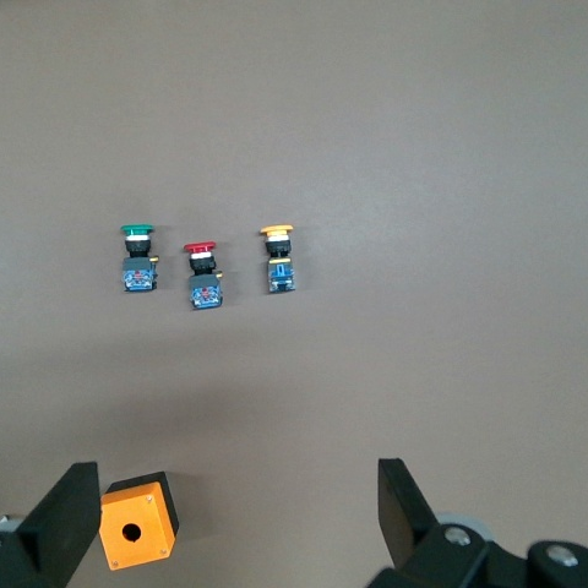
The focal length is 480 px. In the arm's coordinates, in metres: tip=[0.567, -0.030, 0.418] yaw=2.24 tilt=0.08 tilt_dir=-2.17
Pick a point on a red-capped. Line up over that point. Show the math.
Red-capped: at (195, 248)
Spot straight below the gripper: (266, 329)
Error right in the image ≈ -0.081 m
Error up in the image ≈ 0.100 m
Image right, in the arm's axes = (cos(yaw), sin(yaw)) = (cos(2.24), sin(2.24)) = (-0.620, 0.784)
Image up, in the arm's axes = (-sin(yaw), cos(yaw)) = (-0.784, -0.620)
Move = error right × image right + error up × image up = -0.081 × (-0.620, 0.784) + 0.100 × (-0.784, -0.620) = (-0.028, -0.126) m
Goal = tip + move = (0.567, -0.030) + (-0.028, -0.126) = (0.539, -0.156) m
Length of the move = √((-0.028)² + (-0.126)²) = 0.129 m
Lined up already (within 0.02 m)? 0.129 ≥ 0.02, so no
